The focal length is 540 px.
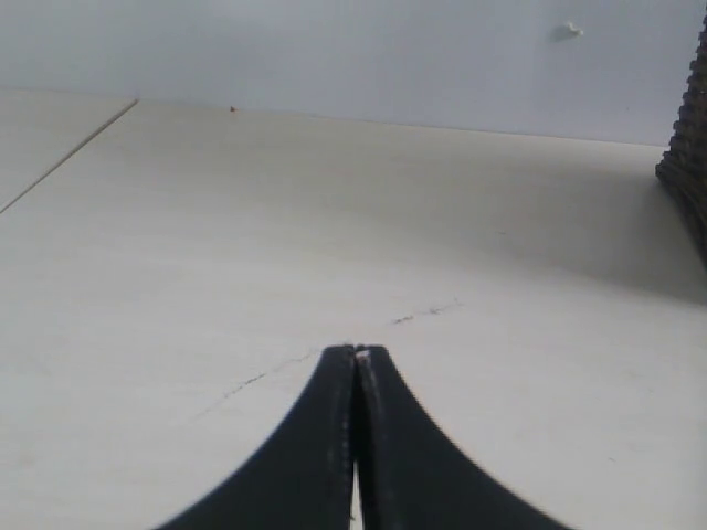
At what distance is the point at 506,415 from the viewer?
0.31 metres

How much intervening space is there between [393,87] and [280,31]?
144 mm

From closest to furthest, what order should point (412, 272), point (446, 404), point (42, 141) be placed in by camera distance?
point (446, 404)
point (412, 272)
point (42, 141)

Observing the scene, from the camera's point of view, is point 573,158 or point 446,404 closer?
point 446,404

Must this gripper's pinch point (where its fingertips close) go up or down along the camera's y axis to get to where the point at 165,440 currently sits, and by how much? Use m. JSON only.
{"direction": "down", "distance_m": 0.074}

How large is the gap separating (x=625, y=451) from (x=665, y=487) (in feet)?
0.08

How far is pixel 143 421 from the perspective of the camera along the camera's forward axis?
301 millimetres

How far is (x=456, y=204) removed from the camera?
1.663 ft

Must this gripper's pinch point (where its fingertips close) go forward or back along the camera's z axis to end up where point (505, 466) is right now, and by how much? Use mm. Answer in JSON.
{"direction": "forward", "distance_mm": 167}

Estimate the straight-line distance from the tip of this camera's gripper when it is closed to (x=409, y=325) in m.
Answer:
0.26

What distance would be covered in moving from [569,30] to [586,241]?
254mm

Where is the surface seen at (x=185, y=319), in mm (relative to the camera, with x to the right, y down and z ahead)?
(-112, 53, 368)

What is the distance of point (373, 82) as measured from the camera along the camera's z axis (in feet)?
2.09

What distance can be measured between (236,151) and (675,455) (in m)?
0.46

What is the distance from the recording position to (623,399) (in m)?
0.33

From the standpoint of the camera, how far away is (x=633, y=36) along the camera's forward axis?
578 millimetres

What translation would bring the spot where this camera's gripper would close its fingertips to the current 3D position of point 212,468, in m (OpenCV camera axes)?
(-0.072, 0.084, 0.160)

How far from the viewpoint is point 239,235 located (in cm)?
45.1

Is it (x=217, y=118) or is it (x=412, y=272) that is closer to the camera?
(x=412, y=272)

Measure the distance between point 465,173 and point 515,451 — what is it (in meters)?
0.32

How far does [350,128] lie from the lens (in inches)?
25.28

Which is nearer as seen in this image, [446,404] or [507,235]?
[446,404]

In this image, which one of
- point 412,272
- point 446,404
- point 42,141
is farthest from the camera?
point 42,141

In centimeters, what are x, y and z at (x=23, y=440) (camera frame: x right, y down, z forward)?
(-17.2, 10.5, 28.9)

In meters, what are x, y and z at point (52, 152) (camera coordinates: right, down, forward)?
(-0.304, -0.089, 0.557)

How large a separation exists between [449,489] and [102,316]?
1.149 feet

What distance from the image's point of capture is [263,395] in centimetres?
31.8
